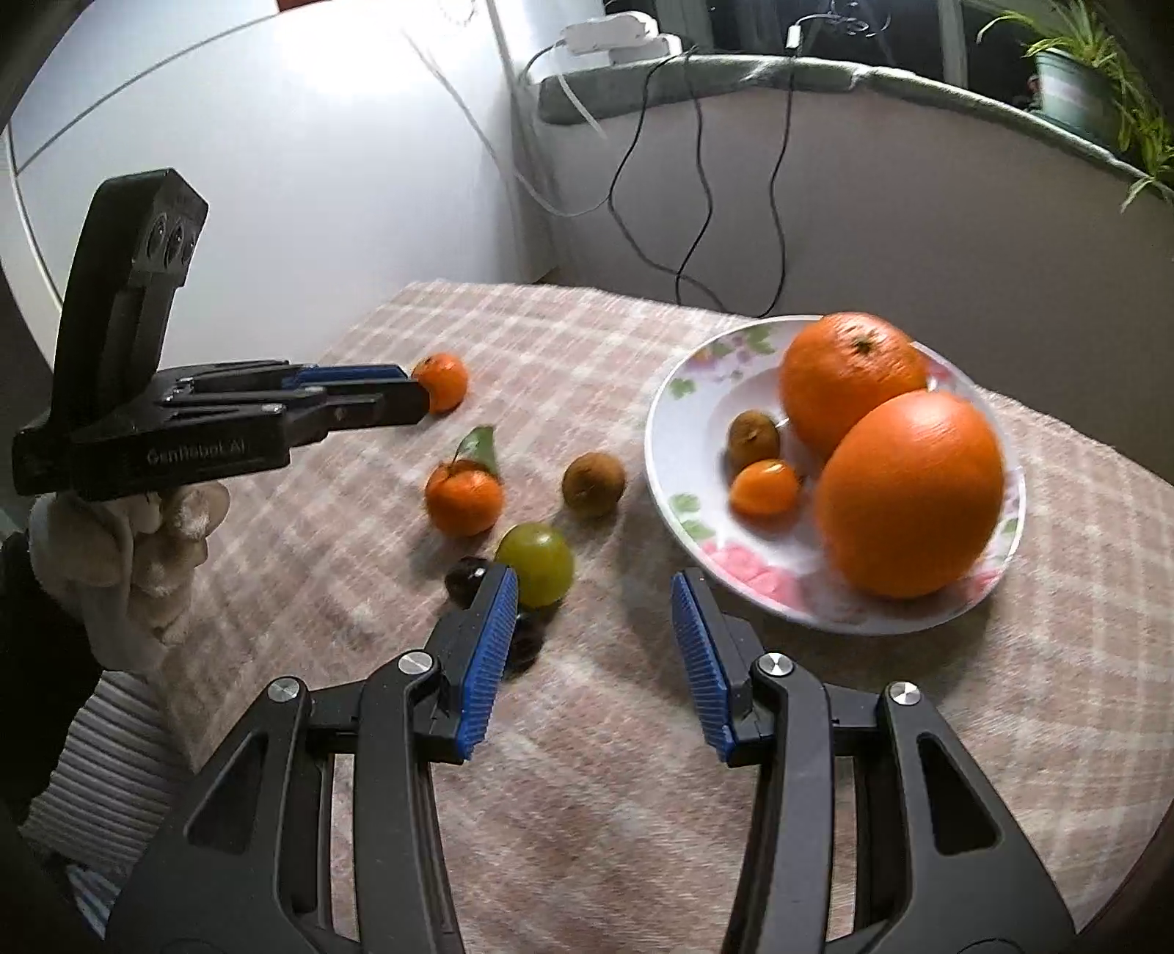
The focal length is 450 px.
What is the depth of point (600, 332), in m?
0.312
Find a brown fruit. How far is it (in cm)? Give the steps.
Position in the image: (592, 485)
Edges: (578, 520), (607, 452)
Size in pixels = √((607 − 578)² + (520 − 452)²) = 74 px
Actual size ≈ 3.3 cm
Distance from the camera = focal length × actual size / size in pixels = 450 × 3.3 / 74 = 20.1 cm
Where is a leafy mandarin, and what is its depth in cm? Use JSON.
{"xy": [464, 494], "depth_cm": 19.6}
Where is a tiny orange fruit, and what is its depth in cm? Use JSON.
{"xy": [764, 486], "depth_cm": 16.9}
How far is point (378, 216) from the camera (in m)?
0.428
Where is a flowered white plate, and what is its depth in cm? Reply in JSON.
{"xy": [679, 470], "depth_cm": 18.3}
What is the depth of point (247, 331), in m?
0.345
